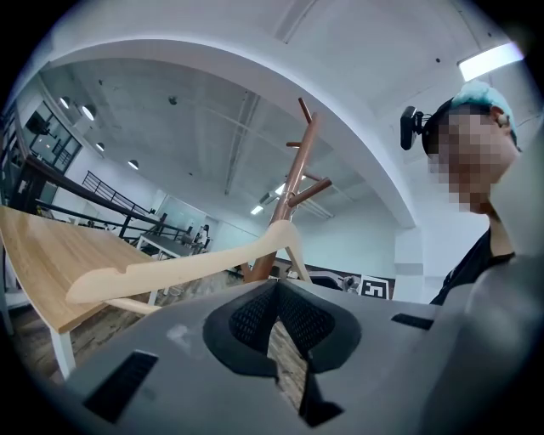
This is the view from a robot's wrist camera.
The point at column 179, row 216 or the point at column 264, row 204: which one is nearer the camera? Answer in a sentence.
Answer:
Of the point at column 179, row 216 and the point at column 264, row 204, the shallower in depth is the point at column 264, row 204.
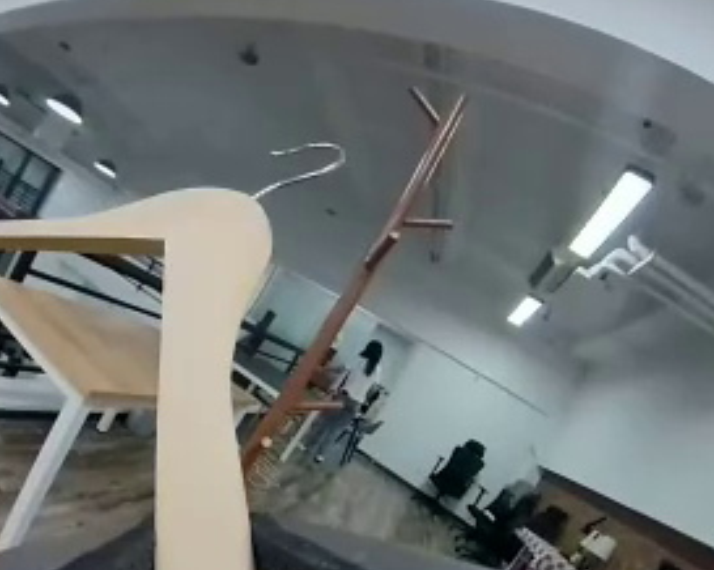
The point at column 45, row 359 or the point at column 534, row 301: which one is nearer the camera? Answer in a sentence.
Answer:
Of the point at column 45, row 359 and the point at column 534, row 301, the shallower in depth is the point at column 45, row 359.
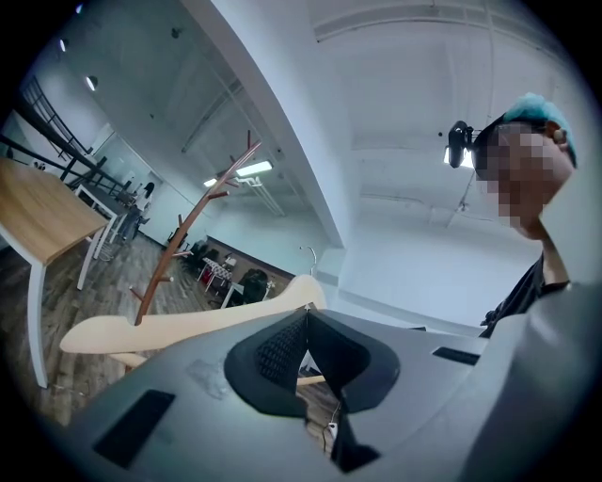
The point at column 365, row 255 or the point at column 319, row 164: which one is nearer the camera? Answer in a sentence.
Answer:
Of the point at column 365, row 255 and the point at column 319, row 164, the shallower in depth is the point at column 319, row 164.
